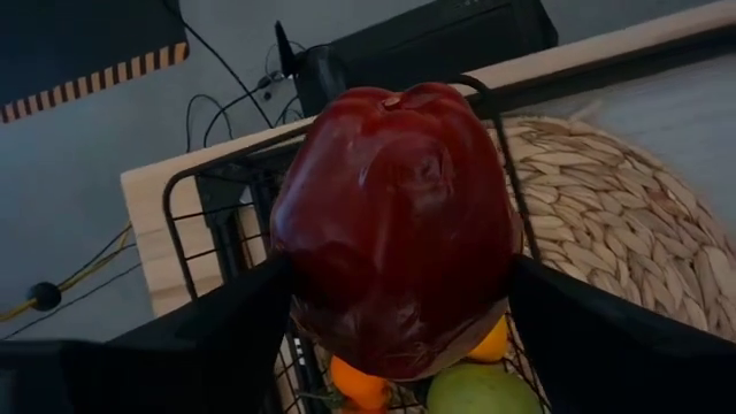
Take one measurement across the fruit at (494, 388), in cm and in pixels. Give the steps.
Physical size ≈ 7.0 cm
Opposite edges: (430, 388), (530, 388)
Apparent size = 530 − 430 = 100 px
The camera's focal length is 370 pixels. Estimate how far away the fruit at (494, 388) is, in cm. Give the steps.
Depth = focal length × physical size ÷ apparent size = 370 × 7.0 ÷ 100 = 25.9 cm
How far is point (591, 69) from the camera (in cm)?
29.3
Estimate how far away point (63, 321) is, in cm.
143.5
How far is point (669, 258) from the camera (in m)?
0.297
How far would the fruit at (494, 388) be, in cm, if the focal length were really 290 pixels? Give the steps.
Depth = focal length × physical size ÷ apparent size = 290 × 7.0 ÷ 100 = 20.3 cm
